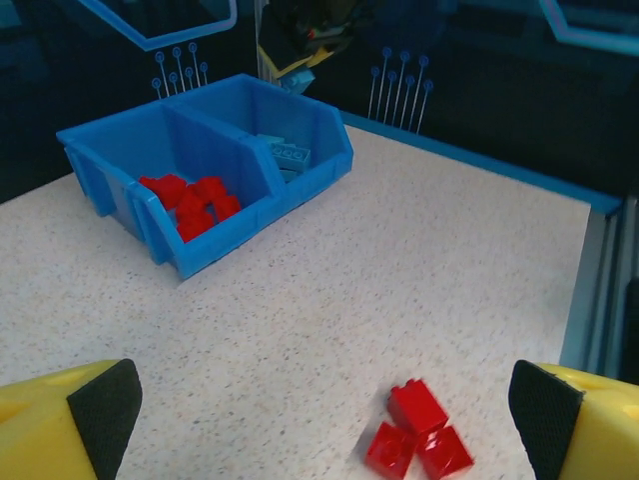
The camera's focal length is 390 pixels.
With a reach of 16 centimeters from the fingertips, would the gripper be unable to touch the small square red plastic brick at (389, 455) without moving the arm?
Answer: yep
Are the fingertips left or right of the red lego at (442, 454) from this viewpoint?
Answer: left
